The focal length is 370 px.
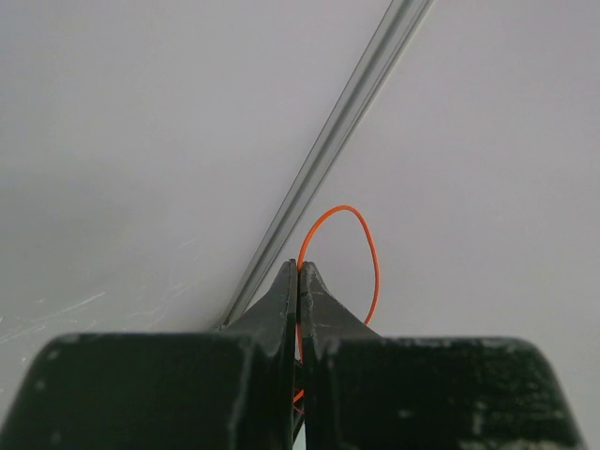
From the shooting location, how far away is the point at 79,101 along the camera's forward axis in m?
0.171

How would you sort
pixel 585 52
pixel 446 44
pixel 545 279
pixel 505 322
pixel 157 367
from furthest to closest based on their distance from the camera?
pixel 505 322
pixel 545 279
pixel 446 44
pixel 585 52
pixel 157 367

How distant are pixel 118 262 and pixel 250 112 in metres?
0.161

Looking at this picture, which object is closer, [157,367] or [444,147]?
[157,367]

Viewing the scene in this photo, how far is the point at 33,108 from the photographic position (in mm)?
156

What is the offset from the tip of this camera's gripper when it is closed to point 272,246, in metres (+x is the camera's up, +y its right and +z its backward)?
(-0.012, -0.049, -0.453)

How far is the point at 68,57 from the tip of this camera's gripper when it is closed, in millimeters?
133

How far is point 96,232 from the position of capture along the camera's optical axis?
0.790 ft

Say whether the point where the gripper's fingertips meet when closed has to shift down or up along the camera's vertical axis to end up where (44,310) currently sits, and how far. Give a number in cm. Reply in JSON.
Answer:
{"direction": "down", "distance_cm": 3.9}

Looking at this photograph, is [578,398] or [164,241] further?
[578,398]

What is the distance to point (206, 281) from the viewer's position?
1.645 feet

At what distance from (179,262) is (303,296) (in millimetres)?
308

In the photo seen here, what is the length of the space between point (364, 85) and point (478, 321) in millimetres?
347

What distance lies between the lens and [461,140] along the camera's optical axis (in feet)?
1.409

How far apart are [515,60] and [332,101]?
0.652 ft

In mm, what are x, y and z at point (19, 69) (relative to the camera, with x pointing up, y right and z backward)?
(62, -111, -142)

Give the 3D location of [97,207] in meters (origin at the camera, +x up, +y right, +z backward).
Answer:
(0.013, -0.128, -0.226)

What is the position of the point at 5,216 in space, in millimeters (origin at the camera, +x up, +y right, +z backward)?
(6, -145, -176)

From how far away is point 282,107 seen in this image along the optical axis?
1.144ft

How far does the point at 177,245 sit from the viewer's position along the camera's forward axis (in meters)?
0.353

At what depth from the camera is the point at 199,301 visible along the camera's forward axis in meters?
0.531

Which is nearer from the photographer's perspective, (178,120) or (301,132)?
(178,120)

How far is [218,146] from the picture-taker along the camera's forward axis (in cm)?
29.9

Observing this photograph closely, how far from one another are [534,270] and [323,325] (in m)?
0.453

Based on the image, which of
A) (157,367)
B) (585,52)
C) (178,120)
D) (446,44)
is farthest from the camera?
(446,44)

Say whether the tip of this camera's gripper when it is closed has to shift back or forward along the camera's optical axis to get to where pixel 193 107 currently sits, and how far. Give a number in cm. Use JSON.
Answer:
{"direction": "forward", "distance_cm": 9.2}

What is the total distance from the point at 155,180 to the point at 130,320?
0.622 ft
